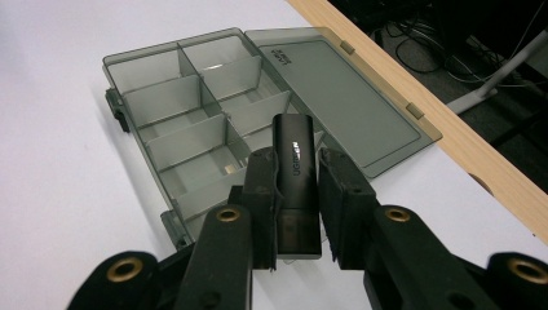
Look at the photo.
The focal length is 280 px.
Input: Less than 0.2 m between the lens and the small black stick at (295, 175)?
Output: yes
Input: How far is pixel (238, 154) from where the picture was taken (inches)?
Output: approx. 9 in
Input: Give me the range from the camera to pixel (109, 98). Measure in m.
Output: approx. 0.22 m
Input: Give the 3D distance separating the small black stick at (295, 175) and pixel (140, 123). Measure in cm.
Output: approx. 19 cm
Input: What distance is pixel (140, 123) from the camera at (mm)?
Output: approx. 242 mm
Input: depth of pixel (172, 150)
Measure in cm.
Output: approx. 21 cm
